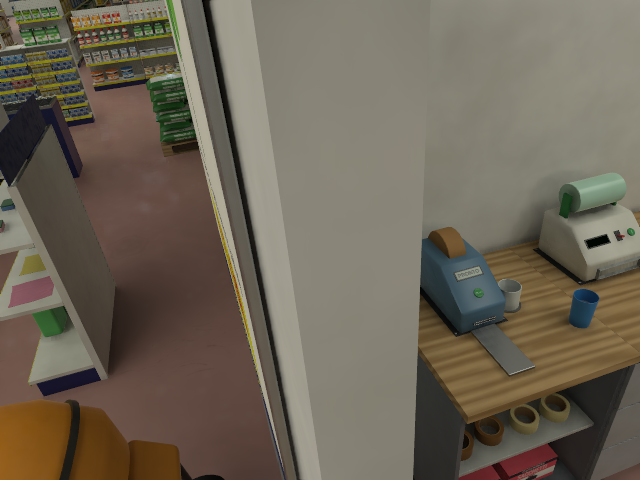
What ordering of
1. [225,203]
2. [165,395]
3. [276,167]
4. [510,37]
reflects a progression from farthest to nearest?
[165,395] → [510,37] → [225,203] → [276,167]

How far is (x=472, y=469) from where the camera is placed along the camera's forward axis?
1693 mm

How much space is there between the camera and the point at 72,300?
2.545 m

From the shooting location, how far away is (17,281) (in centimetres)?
271.8

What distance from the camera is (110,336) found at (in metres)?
3.135

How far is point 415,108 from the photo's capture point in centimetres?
29.0

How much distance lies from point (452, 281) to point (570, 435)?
36.69 inches

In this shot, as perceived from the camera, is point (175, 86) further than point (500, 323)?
Yes

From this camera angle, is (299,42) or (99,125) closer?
(299,42)

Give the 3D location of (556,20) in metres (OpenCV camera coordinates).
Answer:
(0.825, -0.766, 1.635)

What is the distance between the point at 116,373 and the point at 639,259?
2825 millimetres

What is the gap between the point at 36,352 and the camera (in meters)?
2.900

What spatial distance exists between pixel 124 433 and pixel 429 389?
175.2 centimetres

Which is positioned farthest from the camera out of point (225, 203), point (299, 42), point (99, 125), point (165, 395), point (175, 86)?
point (99, 125)

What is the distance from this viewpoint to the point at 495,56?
64.22 inches

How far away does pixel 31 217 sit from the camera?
7.380 ft

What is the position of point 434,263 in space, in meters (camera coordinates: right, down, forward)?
(0.425, 0.087, 1.738)

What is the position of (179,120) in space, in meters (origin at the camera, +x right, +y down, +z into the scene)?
(-1.747, -1.486, 5.824)

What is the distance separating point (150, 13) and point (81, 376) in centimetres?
821.5

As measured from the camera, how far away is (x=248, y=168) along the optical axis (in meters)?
0.428

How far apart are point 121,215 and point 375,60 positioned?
4.843m

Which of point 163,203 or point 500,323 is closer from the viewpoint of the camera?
point 500,323

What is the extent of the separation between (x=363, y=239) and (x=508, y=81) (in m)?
1.621
